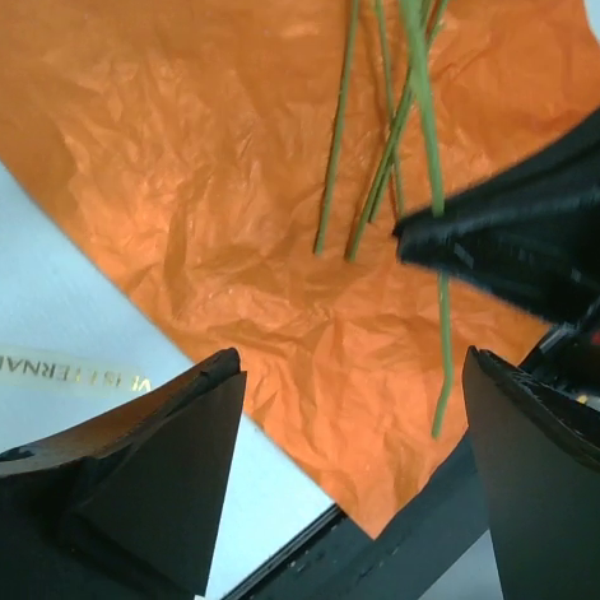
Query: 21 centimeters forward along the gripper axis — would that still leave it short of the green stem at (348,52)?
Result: yes
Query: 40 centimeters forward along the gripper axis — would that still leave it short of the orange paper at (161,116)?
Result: no
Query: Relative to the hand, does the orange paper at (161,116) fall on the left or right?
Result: left
